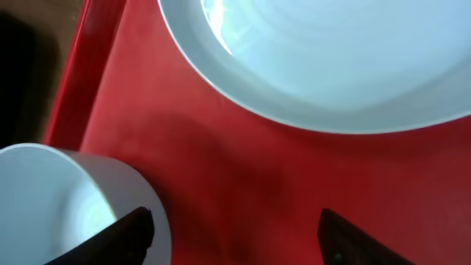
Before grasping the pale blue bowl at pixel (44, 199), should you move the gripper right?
no
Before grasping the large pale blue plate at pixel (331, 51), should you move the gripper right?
yes
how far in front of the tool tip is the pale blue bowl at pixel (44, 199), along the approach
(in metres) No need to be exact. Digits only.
0.04
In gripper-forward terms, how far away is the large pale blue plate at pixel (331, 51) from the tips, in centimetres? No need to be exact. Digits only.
5
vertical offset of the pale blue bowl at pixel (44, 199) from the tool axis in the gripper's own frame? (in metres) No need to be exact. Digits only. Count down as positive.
0.03
